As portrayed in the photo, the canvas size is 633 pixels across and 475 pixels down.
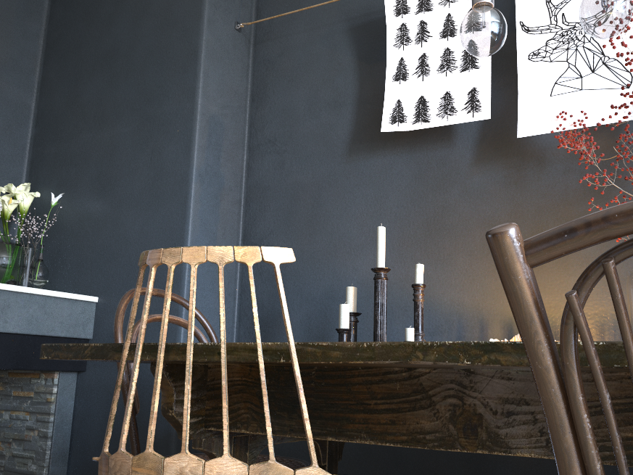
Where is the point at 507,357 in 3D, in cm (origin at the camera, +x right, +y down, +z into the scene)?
(23, 15, 77)

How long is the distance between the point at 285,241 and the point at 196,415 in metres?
1.32

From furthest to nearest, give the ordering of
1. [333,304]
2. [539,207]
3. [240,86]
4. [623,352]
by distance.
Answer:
[240,86], [333,304], [539,207], [623,352]

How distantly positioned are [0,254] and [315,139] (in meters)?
1.37

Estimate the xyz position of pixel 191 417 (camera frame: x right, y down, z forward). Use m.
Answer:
(-0.25, 0.36, 1.29)

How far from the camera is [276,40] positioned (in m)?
2.81

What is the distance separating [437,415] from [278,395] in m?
0.33

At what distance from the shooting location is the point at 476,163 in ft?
7.17

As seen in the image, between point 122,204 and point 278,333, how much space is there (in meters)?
0.86

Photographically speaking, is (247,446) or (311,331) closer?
(247,446)

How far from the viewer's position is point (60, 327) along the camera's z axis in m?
2.52

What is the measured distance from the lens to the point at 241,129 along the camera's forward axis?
109 inches

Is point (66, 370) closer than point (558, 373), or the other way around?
point (558, 373)

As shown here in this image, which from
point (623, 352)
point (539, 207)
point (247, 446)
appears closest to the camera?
point (623, 352)

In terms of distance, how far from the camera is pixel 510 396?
3.28ft

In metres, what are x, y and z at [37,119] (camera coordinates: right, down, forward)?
(-1.35, -0.57, 3.17)

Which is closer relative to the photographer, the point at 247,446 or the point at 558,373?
the point at 558,373

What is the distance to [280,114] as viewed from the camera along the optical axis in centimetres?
272

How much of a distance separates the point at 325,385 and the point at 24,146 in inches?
98.8

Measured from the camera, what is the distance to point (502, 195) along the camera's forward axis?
6.93 ft

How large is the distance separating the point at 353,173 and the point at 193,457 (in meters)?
1.73

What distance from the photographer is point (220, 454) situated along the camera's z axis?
1.36 meters

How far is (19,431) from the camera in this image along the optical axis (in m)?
2.60
